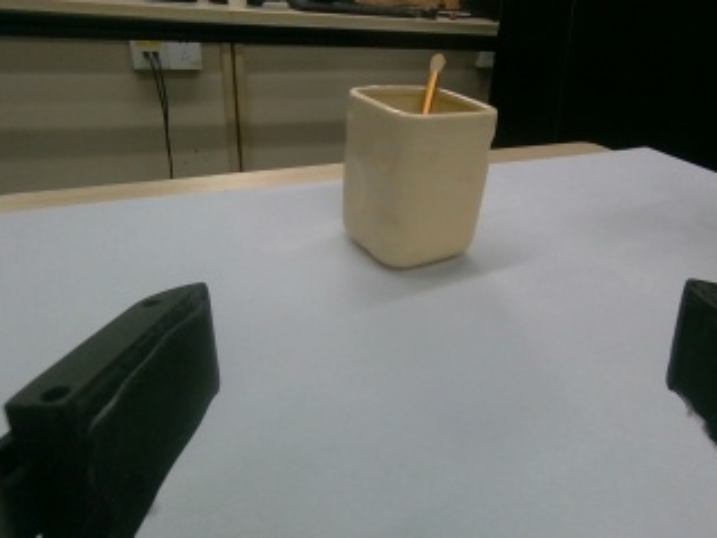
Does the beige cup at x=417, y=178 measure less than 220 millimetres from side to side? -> Yes
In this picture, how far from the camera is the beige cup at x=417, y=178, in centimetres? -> About 30.4 centimetres
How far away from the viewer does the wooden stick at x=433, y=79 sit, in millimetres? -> About 360 millimetres
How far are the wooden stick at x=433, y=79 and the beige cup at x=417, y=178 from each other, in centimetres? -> About 10.2 centimetres
